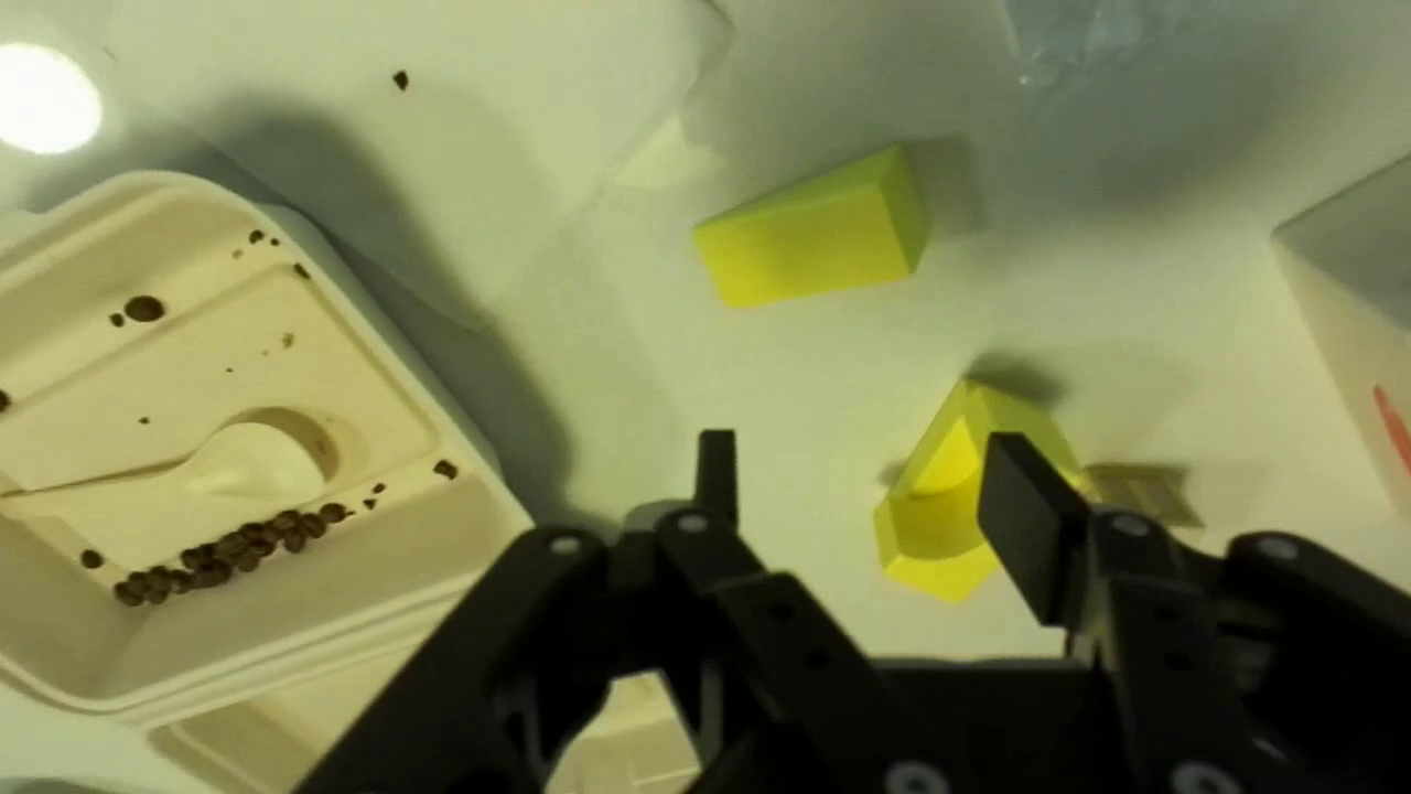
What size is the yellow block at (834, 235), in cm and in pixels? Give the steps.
Actual size ~ 6.1 cm
Opposite edges: (716, 281), (921, 203)
Size in pixels = sqrt((921 - 716)**2 + (281 - 203)**2) = 219 px
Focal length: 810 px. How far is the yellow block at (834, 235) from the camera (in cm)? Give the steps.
Distance from the camera = focal length * actual size / size in pixels = 810 * 6.1 / 219 = 22.6 cm
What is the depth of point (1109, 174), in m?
0.23
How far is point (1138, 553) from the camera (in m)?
0.12
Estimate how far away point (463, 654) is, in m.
0.10
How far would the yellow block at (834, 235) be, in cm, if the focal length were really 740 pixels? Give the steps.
Distance from the camera = focal length * actual size / size in pixels = 740 * 6.1 / 219 = 20.6 cm
